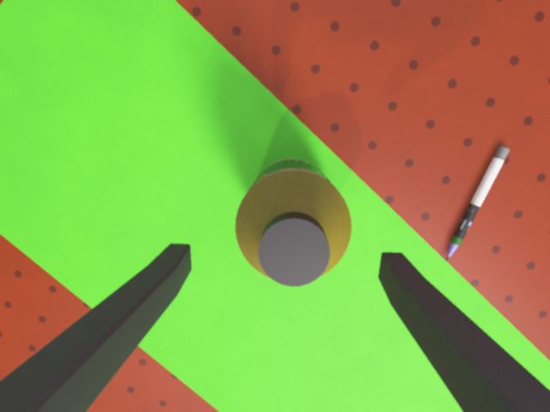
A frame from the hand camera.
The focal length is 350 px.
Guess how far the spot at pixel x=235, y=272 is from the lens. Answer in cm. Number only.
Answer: 28.6
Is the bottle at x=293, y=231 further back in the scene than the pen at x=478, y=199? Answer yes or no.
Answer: no
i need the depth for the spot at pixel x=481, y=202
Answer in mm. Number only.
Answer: 261
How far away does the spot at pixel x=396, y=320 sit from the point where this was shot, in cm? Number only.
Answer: 28.9
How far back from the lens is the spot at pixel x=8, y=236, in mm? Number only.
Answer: 288
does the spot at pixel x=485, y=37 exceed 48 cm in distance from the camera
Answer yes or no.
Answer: no
